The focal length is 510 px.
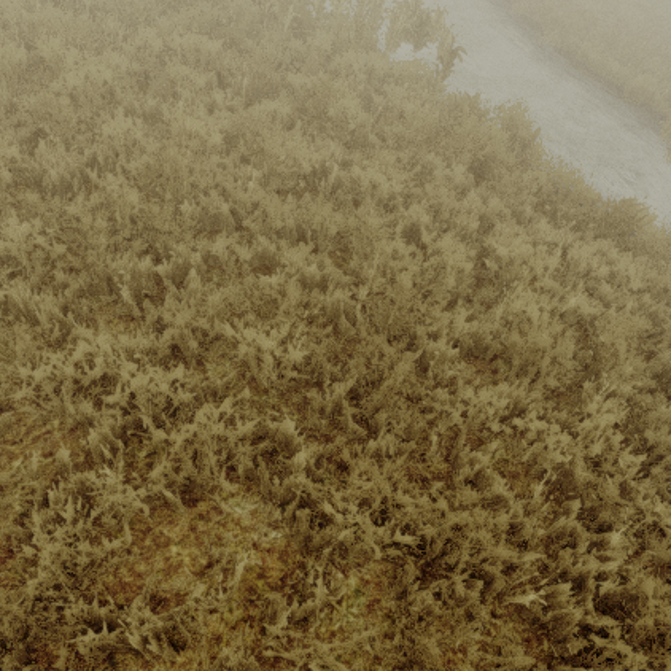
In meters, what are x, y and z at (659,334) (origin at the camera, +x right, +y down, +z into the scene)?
(3.58, -0.01, 5.19)

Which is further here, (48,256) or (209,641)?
(48,256)

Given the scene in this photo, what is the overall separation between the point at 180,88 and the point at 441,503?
5719 millimetres

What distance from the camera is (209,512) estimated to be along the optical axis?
3.40 m

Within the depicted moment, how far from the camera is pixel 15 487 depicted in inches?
132

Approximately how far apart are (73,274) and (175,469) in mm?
1807

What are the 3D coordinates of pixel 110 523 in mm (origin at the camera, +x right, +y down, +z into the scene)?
(-1275, 1096, 3140)

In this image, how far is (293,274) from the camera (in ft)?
15.4

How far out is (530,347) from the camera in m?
4.25

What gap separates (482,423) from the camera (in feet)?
13.8

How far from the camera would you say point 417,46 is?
9981 millimetres

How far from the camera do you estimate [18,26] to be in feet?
22.7

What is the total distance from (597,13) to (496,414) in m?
15.1

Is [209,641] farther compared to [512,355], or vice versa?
[512,355]

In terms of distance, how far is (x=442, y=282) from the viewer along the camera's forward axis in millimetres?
4899

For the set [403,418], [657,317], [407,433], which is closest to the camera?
[403,418]

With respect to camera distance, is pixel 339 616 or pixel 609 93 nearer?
pixel 339 616

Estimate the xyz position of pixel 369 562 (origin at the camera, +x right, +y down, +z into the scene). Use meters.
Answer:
(0.24, 1.49, 3.33)

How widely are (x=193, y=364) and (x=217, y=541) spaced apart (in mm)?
1266

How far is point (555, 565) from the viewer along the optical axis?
3.25 metres

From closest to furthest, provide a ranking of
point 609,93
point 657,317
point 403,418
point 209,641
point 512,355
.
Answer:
point 209,641 < point 403,418 < point 512,355 < point 657,317 < point 609,93

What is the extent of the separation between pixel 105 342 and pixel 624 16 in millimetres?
18297

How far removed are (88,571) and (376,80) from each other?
7.53 metres
